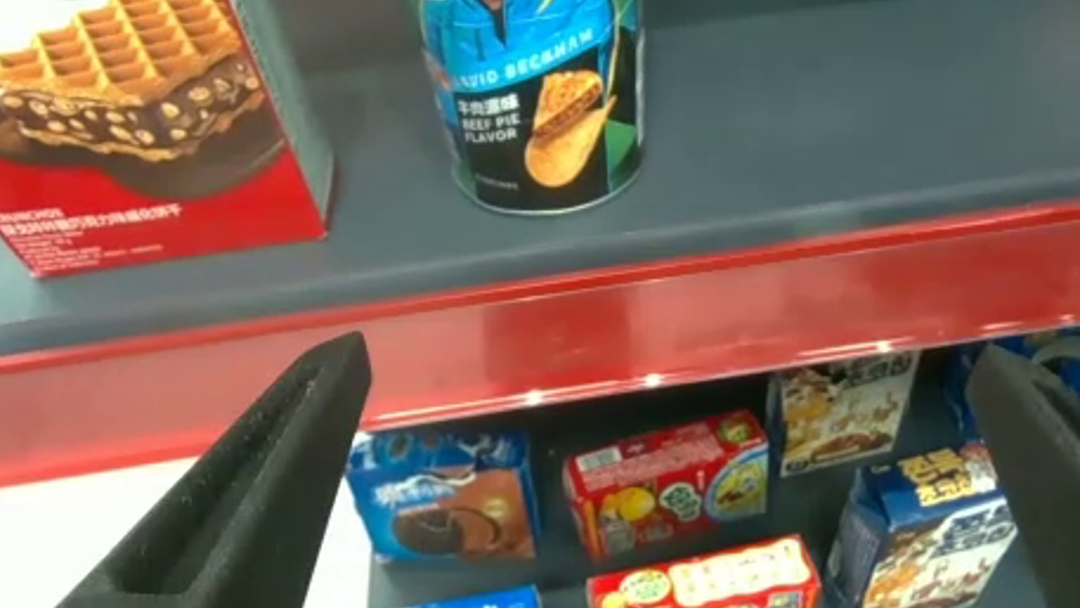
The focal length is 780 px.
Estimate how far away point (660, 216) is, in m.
0.243
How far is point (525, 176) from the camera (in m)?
0.236
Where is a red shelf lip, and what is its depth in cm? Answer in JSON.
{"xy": [632, 308], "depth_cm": 23.8}
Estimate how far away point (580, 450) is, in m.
0.616
